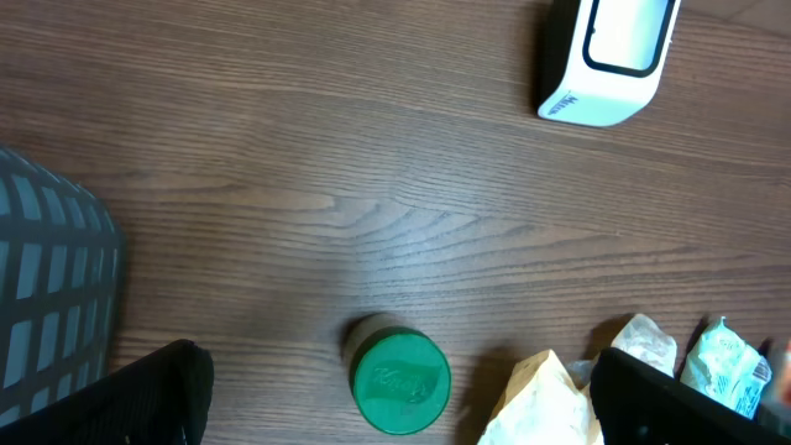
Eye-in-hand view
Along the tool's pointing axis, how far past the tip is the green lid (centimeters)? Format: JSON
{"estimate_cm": 12.0}
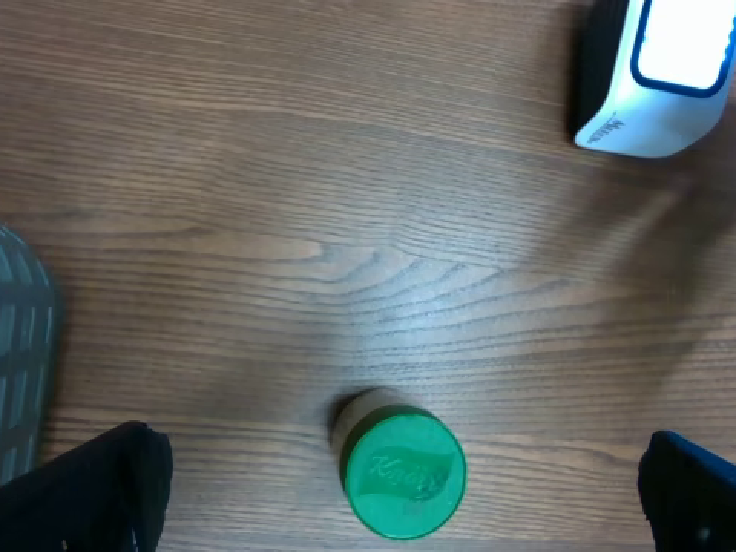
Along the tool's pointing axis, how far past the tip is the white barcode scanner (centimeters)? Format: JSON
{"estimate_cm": 28.9}
